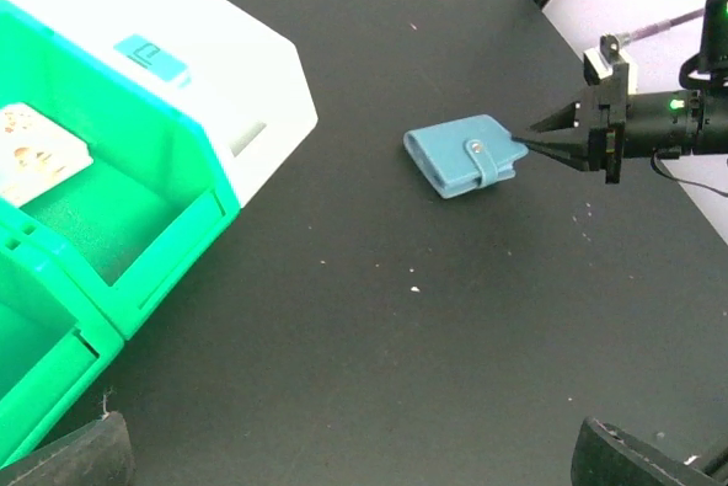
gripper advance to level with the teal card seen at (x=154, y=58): 352 millimeters
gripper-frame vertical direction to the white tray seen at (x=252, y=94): Up
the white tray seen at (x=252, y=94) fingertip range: 361 millimeters
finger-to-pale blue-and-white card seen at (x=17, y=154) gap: 318 millimeters
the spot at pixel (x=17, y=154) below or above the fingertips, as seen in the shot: Above
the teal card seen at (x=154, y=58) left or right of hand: Left
